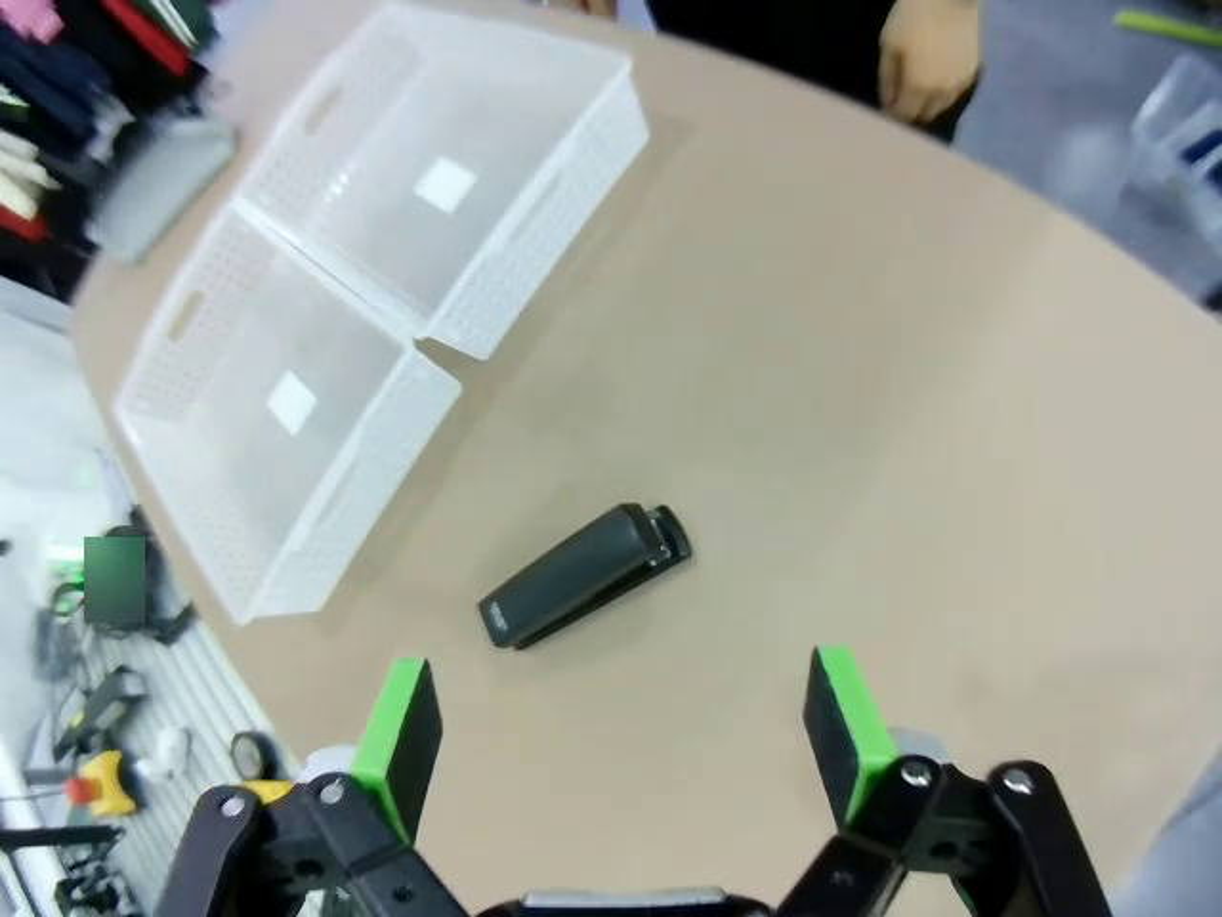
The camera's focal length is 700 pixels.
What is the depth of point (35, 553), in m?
0.700
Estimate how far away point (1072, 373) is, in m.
0.317
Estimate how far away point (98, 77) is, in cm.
115.4
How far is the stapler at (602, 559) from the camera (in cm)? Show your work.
Actual size ~ 11.9 cm
Endpoints: (485, 625), (675, 519)
Apparent size = sqrt((675 - 485)**2 + (625 - 519)**2) = 218 px
Depth = focal length * actual size / apparent size = 700 * 11.9 / 218 = 38.2 cm
